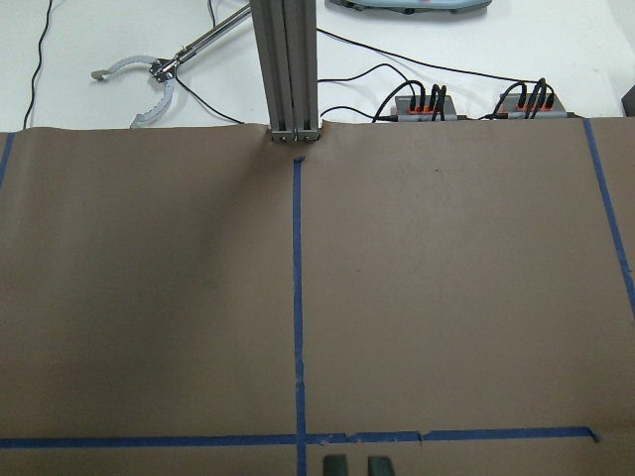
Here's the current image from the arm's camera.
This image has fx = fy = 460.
Operator: Tell me the distance from the viewpoint to pixel (485, 218). I need it in millimetres.
Robot: I'd estimate 583 mm.
Operator: Tell me the distance from the viewpoint to pixel (439, 20). I need it in millimetres.
Robot: I'd estimate 849 mm.
Operator: Tell me the distance from the viewpoint to pixel (124, 16). I need it in millimetres.
Robot: I'd estimate 858 mm.
Operator: Tell me the distance from the viewpoint to pixel (459, 179). I need it in millimetres.
Robot: I'd estimate 604 mm.
Operator: Tell me the distance from the viewpoint to pixel (274, 405). I need it in millimetres.
Robot: I'd estimate 505 mm.
Operator: Tell me the distance from the viewpoint to pixel (55, 280). I need it in millimetres.
Robot: I'd estimate 562 mm.
